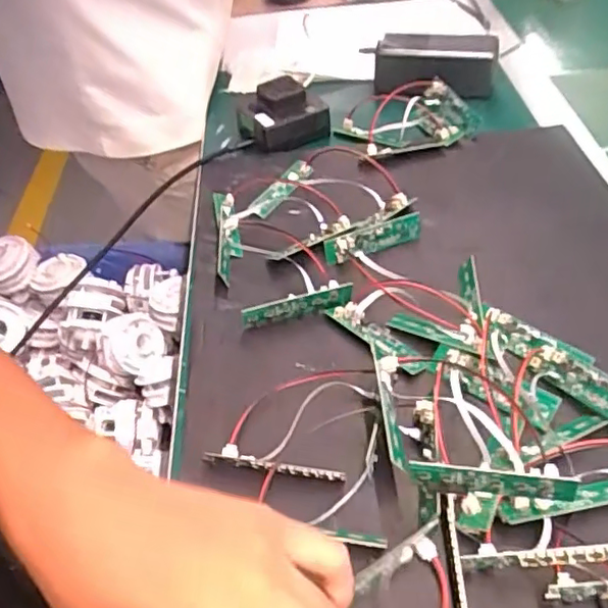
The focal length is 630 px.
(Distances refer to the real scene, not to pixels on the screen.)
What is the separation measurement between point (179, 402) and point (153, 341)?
320mm

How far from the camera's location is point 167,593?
0.227 metres

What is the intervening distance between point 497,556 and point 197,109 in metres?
0.509

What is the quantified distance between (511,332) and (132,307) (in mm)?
491

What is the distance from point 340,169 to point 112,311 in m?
0.348

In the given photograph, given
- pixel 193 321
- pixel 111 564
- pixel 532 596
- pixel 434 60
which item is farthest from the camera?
pixel 434 60

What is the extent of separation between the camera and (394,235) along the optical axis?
48.6cm

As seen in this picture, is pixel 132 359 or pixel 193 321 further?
pixel 132 359

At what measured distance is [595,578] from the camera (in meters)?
0.305

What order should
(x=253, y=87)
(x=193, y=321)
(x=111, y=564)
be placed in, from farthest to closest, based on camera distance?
1. (x=253, y=87)
2. (x=193, y=321)
3. (x=111, y=564)

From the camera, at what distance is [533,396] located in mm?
378

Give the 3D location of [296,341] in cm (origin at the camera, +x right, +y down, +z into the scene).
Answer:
(-0.5, 2.6, 43.8)

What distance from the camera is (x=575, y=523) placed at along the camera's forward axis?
32.9cm

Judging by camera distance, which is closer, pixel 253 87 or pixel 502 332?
pixel 502 332

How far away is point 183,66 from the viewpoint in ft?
2.006

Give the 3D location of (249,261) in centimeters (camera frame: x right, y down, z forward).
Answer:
(-4.4, -3.4, 49.9)

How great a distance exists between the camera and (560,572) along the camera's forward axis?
0.310 m

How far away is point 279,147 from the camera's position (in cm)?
59.0

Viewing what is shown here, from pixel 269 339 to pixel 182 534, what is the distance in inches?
8.33

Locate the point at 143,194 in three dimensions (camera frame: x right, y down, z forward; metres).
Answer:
(-0.178, -0.122, 0.693)

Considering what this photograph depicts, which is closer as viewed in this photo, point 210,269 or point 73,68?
point 210,269

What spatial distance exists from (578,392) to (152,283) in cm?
53.9

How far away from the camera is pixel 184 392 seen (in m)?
0.423
